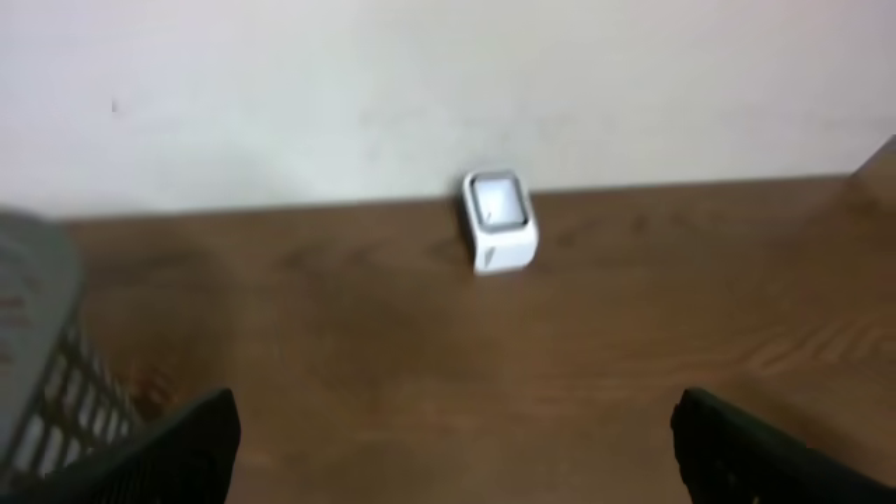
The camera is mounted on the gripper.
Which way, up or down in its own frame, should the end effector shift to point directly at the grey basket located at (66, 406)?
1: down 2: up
1

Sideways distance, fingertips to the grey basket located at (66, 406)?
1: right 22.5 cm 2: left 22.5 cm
2

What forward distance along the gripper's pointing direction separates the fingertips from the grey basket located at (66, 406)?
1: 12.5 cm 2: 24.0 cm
1

